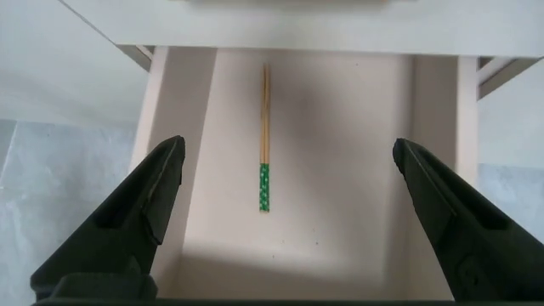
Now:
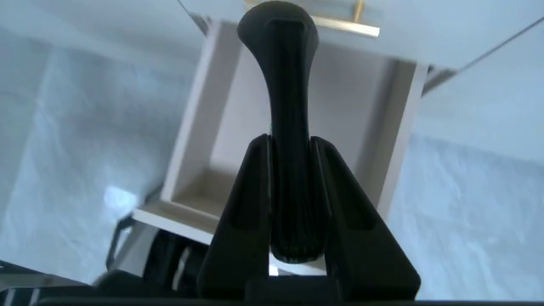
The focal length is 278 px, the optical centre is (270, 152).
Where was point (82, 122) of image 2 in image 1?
[47, 204]
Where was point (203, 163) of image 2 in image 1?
[170, 249]
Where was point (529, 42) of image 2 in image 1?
out of view
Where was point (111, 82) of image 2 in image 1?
[80, 153]
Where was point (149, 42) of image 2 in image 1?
[92, 97]
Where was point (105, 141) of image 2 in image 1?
[74, 222]
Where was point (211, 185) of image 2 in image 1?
[188, 278]
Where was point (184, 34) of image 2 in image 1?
[122, 75]
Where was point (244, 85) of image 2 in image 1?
[218, 132]
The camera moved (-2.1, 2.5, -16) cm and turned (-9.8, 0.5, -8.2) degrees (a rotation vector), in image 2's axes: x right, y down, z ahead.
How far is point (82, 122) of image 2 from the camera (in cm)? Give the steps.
Match in image 1: (47, 204)
Lens distortion: small
With the camera's turn undone = (47, 204) rotated by (9.8, -0.5, 8.2) degrees = (43, 124)
Parallax in x = 43 - 82 = -39 px
Pixels from centre = 43 - 270 = -227 px
Depth = (focal length * move right - pixels from centre * move ahead) / parallax = (278 * (-2.1) - (-227) * (-16)) / (-39) = (-583.8 - 3632) / (-39) = -4215.8 / (-39) = 108.1 cm
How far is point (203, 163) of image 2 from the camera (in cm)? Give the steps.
Match in image 1: (170, 249)
Lens distortion: small
With the camera's turn undone = (170, 249) rotated by (9.8, -0.5, 8.2) degrees = (162, 184)
Parallax in x = 162 - 203 = -41 px
Pixels from centre = 162 - 270 = -108 px
Depth = (focal length * move right - pixels from centre * move ahead) / parallax = (278 * (-2.1) - (-108) * (-16)) / (-41) = (-583.8 - 1728) / (-41) = -2311.8 / (-41) = 56.4 cm
